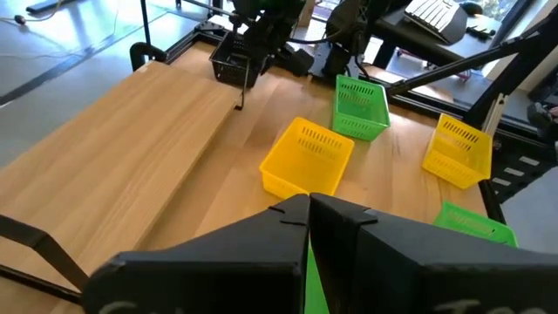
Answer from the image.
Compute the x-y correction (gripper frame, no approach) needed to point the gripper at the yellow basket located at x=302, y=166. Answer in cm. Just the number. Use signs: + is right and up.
(2.8, -13.2)

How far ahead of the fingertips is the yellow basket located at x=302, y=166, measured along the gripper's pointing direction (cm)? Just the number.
38.7

